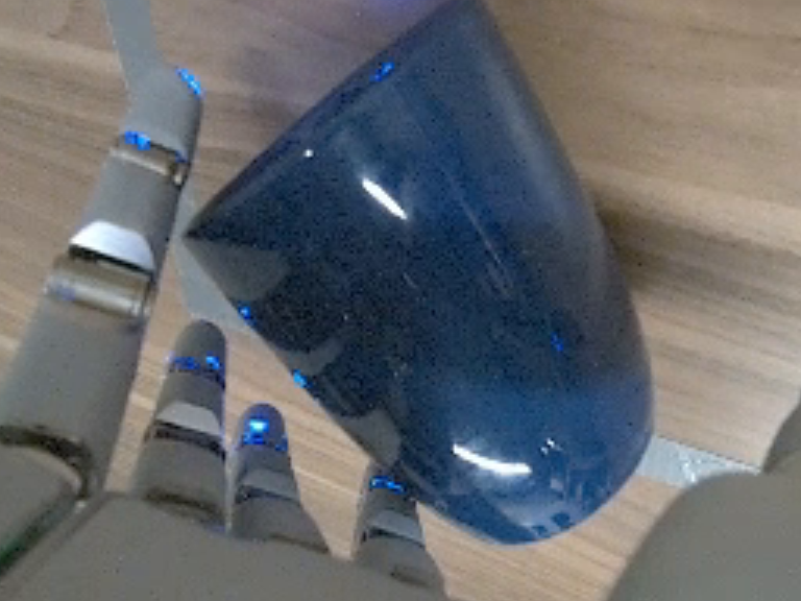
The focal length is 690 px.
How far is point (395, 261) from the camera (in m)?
0.137
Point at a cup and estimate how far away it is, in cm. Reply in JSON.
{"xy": [448, 270], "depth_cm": 13.9}
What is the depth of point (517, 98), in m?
0.143
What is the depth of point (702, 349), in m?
0.201
